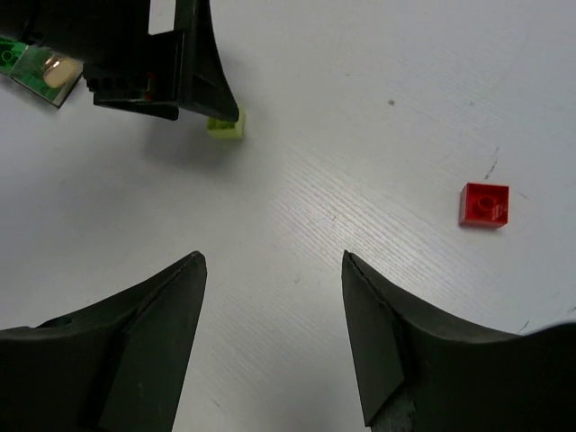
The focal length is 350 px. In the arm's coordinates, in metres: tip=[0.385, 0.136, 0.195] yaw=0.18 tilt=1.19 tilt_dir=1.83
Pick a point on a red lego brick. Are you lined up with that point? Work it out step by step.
Red lego brick: pixel (482, 202)
Going straight down, the gripper lands at: (318, 297)
Offset right in the picture ~ 0.141 m
Offset up in the picture ~ 0.074 m
Picture right, in the arm's axes = (cos(yaw), sin(yaw)) = (cos(0.18), sin(0.18)) = (0.984, 0.179)
Picture up, in the arm's axes = (-sin(yaw), cos(yaw)) = (-0.179, 0.984)
Move = offset right * picture right + offset up * picture up = 0.141 * (0.984, 0.179) + 0.074 * (-0.179, 0.984) = (0.125, 0.098) m
Goal = tip + move = (0.385, 0.136) + (0.125, 0.098) = (0.510, 0.234) m
Length of the move = sqrt(0.125**2 + 0.098**2) = 0.159 m
Lined up (within 0.02 m)? 0.159 >= 0.02, so no
